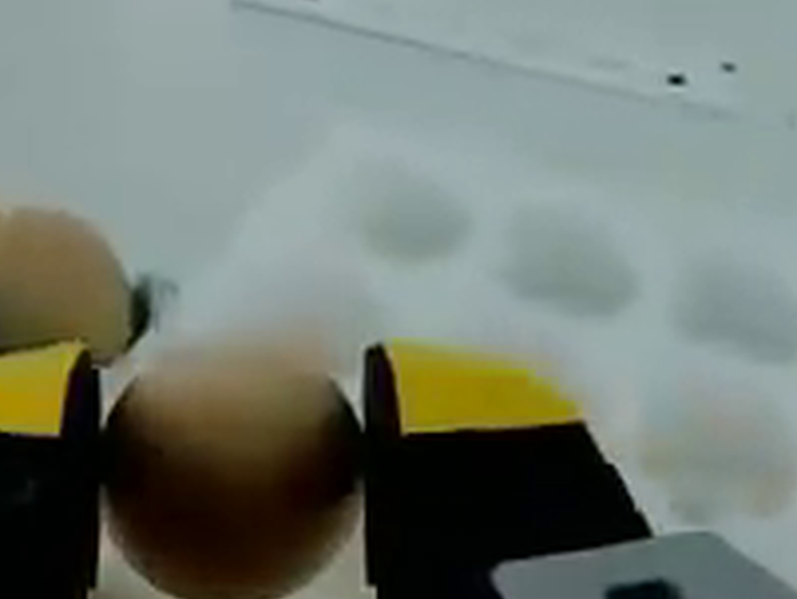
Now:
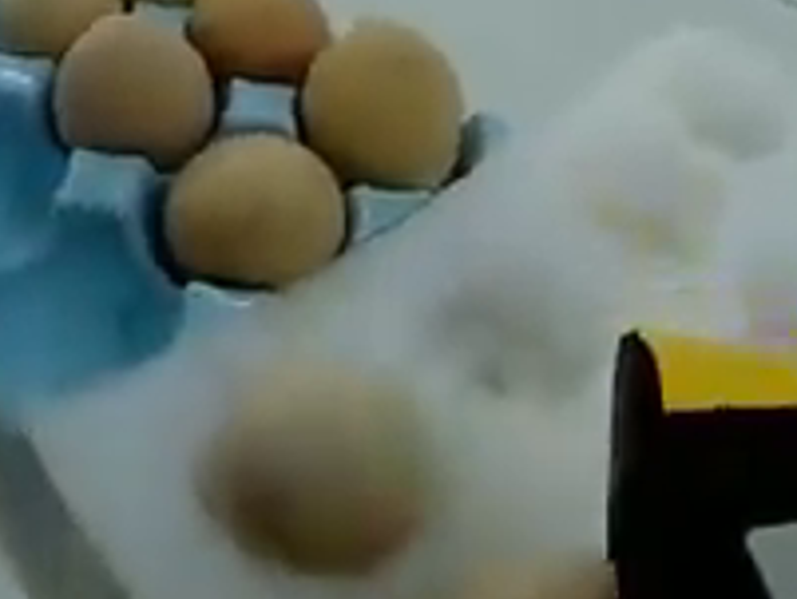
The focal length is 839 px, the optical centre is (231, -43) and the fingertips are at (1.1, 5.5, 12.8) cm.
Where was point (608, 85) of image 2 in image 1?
[272, 212]
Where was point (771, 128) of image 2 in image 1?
[454, 217]
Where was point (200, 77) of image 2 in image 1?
out of view
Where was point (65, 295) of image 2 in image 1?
out of view
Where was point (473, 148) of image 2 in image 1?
[145, 312]
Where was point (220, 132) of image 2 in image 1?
out of view
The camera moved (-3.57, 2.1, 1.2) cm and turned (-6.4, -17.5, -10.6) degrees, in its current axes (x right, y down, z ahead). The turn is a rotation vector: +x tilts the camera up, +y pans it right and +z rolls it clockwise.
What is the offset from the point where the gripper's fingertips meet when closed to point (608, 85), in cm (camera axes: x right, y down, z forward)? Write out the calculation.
In image 1: (272, 212)
Lens distortion: too large to triangulate
Estimated depth ≈ 22.5 cm
Right of the camera ≈ 11.0 cm
Down from the camera ≈ 3.7 cm
From the fingertips = (right, down, depth) − fingertips = (11.0, 3.7, 22.5) − (1.1, 5.5, 12.8) = (9.9, -1.8, 9.7) cm
If I closed now, would that point be between the fingertips? no
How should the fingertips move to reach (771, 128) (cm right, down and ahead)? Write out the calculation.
In image 1: (454, 217)
Lens distortion: too large to triangulate
Estimated depth ≈ 20.2 cm
Right of the camera ≈ 15.6 cm
Down from the camera ≈ 5.0 cm
From the fingertips = (right, down, depth) − fingertips = (15.6, 5.0, 20.2) − (1.1, 5.5, 12.8) = (14.5, -0.5, 7.4) cm
If I closed now, would that point be between the fingertips? no
